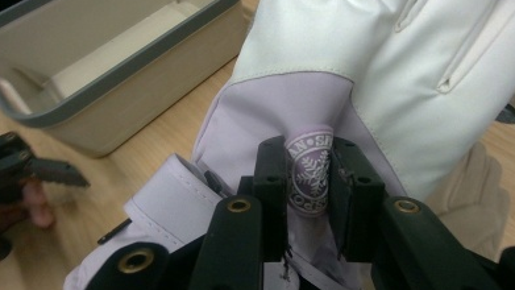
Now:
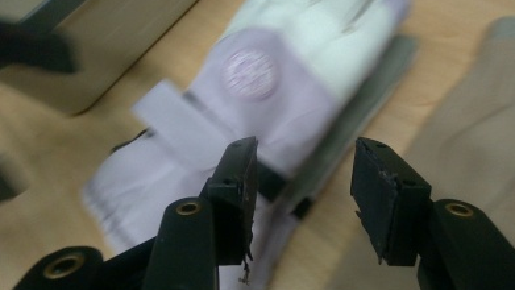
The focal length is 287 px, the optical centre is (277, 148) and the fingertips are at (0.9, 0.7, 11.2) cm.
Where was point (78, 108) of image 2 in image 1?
[98, 154]
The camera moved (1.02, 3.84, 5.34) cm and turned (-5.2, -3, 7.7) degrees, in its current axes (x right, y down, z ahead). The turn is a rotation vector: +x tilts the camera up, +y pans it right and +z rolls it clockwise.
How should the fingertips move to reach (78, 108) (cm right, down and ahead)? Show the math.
Match in image 1: (98, 154)
Lens distortion: small
Corrected for the turn = (98, 154) rotated by (5.2, 3, -7.7) degrees = (119, 150)
Parallax in y = 150 - 108 = 42 px
Pixels from centre = 150 - 148 = 2 px
Depth = (focal length × move down - pixels from centre × move ahead) / parallax = (287 × 3.84 - 2 × 5.34) / 42 = (1102.08 - 10.68) / 42 = 1091.4 / 42 = 26.0 cm
Right of the camera ≈ -18.2 cm
Down from the camera ≈ -3.6 cm
Offset = (right, down, depth) - fingertips = (-18.2, -3.6, 26.0) - (0.9, 0.7, 11.2) = (-19.1, -4.3, 14.8) cm
If I closed now, would that point be between the fingertips? no
